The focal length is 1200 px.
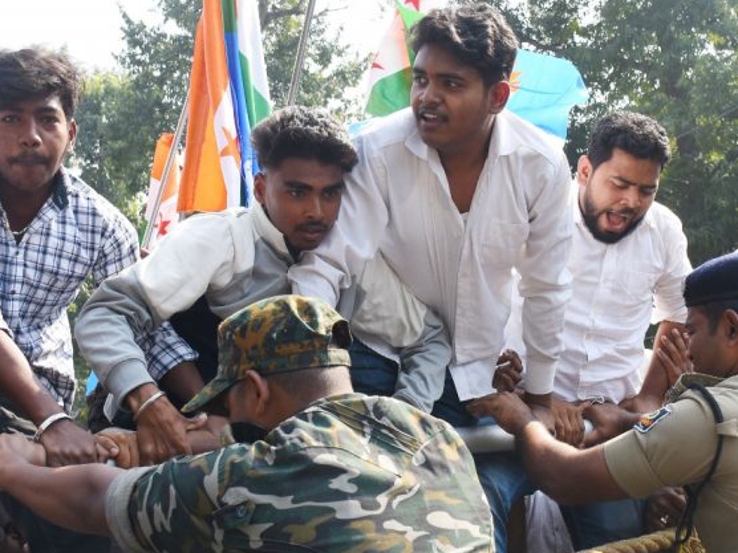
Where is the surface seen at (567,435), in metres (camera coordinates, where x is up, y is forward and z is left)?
(-0.48, 3.58, -0.59)

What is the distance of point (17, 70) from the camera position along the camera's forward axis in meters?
3.51

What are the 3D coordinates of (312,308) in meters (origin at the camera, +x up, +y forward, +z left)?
(-0.07, 2.47, 0.12)

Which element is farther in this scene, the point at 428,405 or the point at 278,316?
the point at 428,405

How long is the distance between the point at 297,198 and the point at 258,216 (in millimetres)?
135

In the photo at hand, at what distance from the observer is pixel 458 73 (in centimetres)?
365

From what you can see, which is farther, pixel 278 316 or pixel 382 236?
pixel 382 236

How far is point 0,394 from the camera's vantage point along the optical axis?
10.6 ft

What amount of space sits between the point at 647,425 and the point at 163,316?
1293 millimetres

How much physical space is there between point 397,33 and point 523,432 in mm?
4997

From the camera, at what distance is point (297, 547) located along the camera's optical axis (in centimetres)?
222

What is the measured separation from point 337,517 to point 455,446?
368 millimetres

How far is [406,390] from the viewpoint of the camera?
11.4 feet

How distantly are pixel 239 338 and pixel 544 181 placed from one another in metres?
1.57

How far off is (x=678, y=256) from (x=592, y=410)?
3.20 feet

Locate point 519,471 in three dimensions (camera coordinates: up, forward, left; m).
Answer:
(-0.57, 3.49, -0.44)

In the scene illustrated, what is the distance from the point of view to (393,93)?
25.4 feet

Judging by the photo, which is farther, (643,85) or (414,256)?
(643,85)

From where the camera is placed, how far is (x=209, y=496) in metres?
2.28

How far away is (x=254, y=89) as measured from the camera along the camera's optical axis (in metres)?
7.01

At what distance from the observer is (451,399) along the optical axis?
3.67 metres

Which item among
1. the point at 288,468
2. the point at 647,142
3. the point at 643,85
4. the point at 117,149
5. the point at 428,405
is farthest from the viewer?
the point at 117,149

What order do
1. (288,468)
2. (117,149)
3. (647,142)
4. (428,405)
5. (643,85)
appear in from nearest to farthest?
(288,468), (428,405), (647,142), (643,85), (117,149)
